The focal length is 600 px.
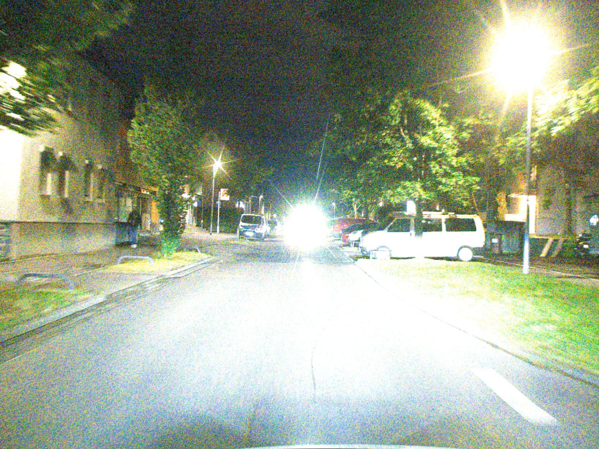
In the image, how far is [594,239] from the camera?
3075cm

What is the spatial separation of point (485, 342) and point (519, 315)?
1872 millimetres

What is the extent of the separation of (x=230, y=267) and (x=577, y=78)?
12.1m

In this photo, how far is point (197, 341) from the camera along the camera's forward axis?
7796 mm

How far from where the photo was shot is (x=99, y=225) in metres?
25.2

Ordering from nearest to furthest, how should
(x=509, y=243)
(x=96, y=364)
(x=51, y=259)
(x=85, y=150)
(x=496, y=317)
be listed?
(x=96, y=364) → (x=496, y=317) → (x=51, y=259) → (x=85, y=150) → (x=509, y=243)

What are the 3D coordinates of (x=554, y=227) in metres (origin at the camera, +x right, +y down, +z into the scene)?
(16.62, 0.19, 38.69)

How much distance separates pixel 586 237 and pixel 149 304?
82.0 feet

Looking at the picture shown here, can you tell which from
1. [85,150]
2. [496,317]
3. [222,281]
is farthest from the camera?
[85,150]

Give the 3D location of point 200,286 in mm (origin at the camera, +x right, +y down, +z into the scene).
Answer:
(-2296, 1377, 14109)

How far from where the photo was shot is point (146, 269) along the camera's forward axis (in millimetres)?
16953

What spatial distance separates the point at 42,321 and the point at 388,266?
12.9m

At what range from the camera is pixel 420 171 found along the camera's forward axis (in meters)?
22.5

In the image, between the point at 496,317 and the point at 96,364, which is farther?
the point at 496,317

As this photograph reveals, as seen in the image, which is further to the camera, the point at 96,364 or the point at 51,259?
the point at 51,259

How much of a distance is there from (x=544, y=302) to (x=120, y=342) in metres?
6.95

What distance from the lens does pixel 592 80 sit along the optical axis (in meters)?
16.5

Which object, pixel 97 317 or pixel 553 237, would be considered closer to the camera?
pixel 97 317

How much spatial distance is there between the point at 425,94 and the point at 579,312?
14.6 metres

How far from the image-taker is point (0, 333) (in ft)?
25.8

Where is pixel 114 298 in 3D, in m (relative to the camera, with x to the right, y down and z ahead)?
(-3.62, 1.38, 12.03)

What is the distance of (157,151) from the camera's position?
20.3 m

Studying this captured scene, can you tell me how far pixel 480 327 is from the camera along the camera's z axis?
27.6ft
